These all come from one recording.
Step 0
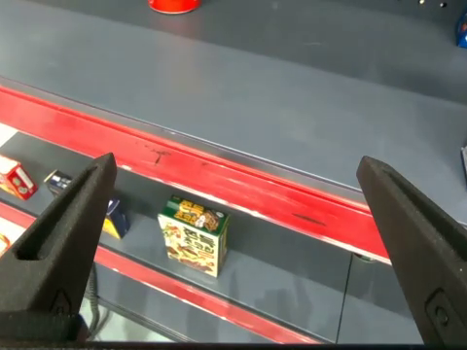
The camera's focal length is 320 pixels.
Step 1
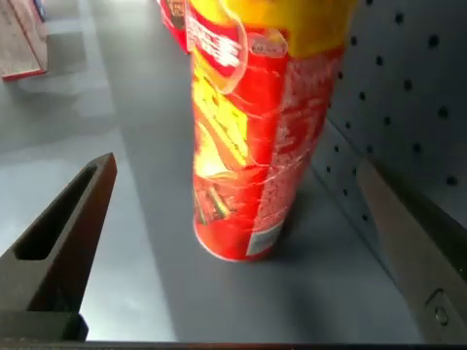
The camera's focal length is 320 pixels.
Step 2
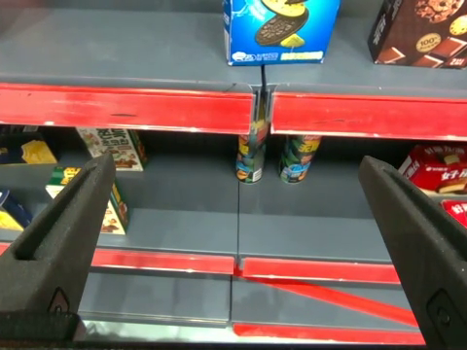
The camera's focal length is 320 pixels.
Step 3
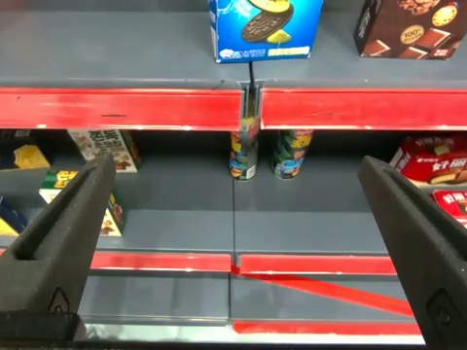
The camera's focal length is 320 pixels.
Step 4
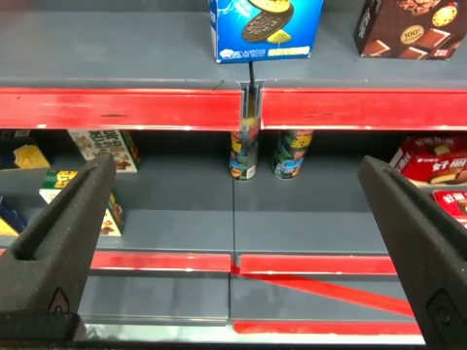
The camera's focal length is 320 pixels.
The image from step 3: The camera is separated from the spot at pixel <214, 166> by 728 mm.
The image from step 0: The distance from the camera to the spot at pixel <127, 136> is 293 mm.
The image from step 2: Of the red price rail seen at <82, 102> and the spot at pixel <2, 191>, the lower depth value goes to the red price rail seen at <82, 102>.
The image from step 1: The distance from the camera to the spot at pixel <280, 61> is 112 mm.
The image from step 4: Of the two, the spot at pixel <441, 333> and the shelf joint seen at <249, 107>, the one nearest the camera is the spot at pixel <441, 333>.
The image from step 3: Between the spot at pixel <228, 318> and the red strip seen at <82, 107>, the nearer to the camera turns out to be the red strip seen at <82, 107>.
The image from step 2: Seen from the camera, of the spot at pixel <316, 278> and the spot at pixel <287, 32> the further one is the spot at pixel <316, 278>.
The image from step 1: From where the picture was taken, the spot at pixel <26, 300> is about 66 mm away.
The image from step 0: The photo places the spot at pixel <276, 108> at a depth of 315 mm.
